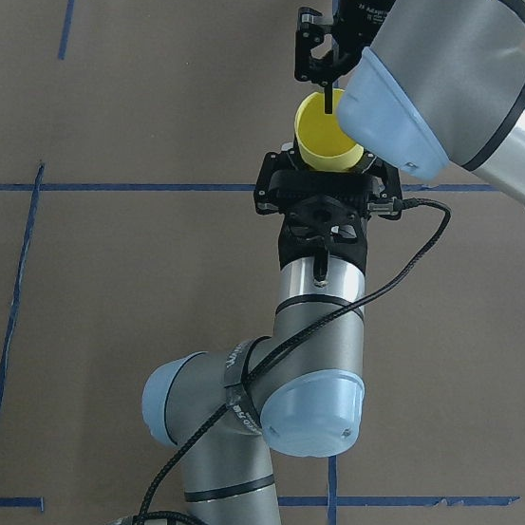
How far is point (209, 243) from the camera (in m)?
0.866
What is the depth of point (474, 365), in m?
0.816
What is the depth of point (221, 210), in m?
0.888
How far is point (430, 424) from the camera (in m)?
0.789
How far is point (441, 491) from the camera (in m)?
0.762
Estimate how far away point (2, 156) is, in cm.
91.1
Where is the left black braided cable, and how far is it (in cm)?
(155, 473), 76.4 cm
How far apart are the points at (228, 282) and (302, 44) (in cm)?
38.3
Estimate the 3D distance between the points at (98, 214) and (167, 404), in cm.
42.3
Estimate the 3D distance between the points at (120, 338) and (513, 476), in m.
0.500
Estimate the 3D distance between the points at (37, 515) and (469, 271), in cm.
58.5
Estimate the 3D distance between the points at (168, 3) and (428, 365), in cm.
67.3
